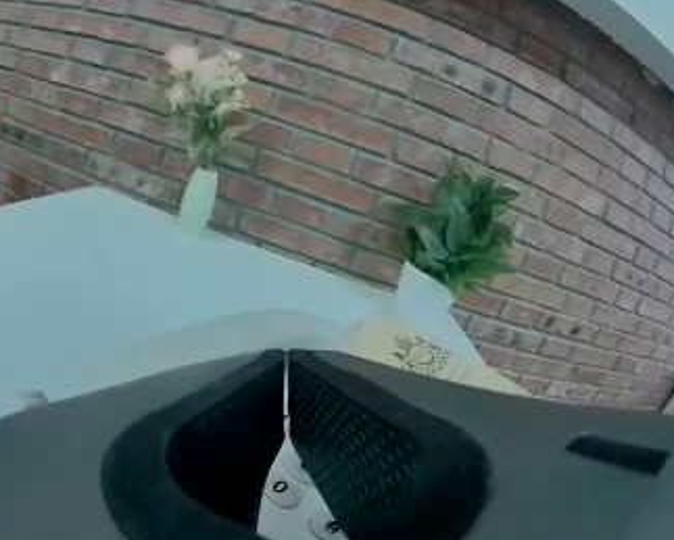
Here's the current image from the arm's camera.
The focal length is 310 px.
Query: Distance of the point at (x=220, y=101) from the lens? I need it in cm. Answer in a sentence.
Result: The camera is 38.3 cm from the point at (x=220, y=101).
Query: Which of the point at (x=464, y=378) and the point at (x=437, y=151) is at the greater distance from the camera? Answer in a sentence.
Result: I'd go with the point at (x=437, y=151).
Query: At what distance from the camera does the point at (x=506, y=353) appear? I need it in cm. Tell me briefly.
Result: Looks like 76.9 cm.
